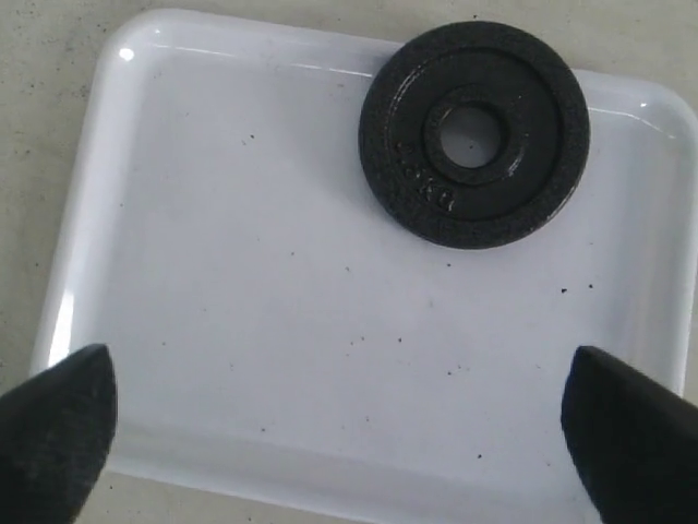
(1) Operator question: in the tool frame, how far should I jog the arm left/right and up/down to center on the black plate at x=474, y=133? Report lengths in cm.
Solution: 5.4 centimetres to the right, 3.5 centimetres up
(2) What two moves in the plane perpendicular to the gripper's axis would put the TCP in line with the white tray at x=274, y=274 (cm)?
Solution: 2.9 centimetres to the left, 2.2 centimetres down
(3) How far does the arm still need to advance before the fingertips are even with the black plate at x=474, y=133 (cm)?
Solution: around 11.9 centimetres
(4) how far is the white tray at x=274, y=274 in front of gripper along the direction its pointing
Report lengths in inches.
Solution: around 4.3 inches
